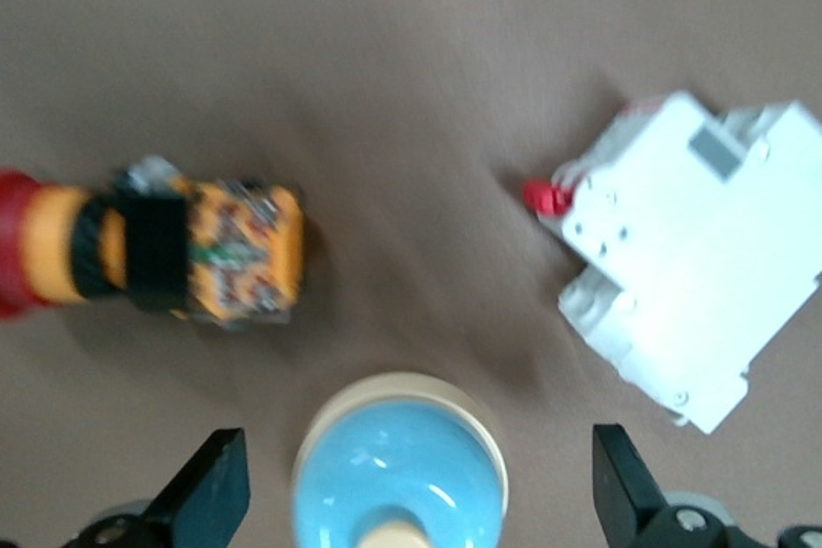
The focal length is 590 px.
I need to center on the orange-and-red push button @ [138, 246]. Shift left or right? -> Left.
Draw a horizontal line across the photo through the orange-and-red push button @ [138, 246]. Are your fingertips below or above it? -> Below.
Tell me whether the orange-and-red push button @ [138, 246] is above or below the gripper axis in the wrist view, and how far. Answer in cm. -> 5.6 cm up.
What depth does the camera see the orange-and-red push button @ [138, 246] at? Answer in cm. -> About 14.1 cm.
